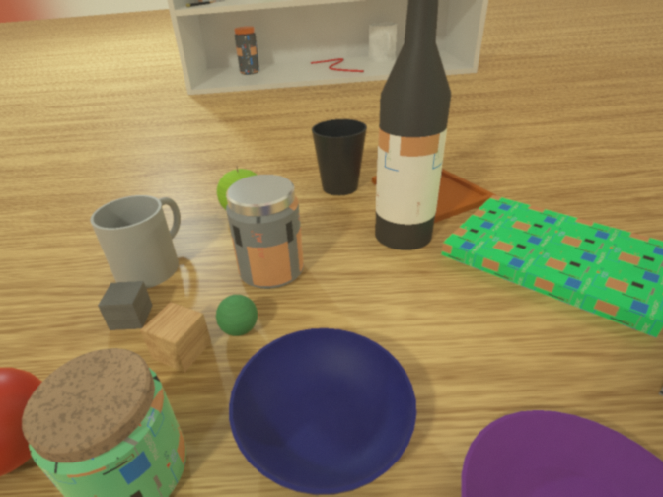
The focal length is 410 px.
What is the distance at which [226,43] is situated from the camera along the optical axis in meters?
1.422

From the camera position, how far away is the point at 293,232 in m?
0.455

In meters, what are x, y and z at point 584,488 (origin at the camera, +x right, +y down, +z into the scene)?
(0.173, 0.166, 0.300)

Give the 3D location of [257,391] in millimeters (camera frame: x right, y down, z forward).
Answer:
(-64, 123, 348)

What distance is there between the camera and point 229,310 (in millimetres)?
399

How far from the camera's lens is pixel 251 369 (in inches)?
13.74

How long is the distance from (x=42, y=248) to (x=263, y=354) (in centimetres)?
42.5

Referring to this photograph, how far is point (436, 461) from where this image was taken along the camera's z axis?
1.045 feet

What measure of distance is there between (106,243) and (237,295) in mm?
173

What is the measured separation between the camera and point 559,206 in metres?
0.620

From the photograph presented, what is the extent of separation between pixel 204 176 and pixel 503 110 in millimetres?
688

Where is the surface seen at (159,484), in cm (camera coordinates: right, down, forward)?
(-12.0, 16.4, 27.7)

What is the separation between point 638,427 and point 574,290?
14.2 cm

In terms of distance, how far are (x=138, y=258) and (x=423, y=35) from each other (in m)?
0.389

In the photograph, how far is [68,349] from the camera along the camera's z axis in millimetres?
411

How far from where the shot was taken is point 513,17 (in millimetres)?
2151

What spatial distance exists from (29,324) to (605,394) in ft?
1.890

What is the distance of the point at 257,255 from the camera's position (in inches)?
17.70
